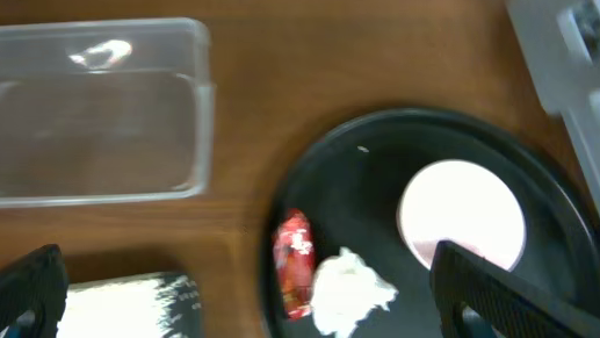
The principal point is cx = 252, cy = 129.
**Question:** To reach the red snack wrapper, what x, y, z offset in millimetres should be added to the fingertip position? Axes are the camera's: x right, y up, z backward.
**Answer:** (43, -81, -292)

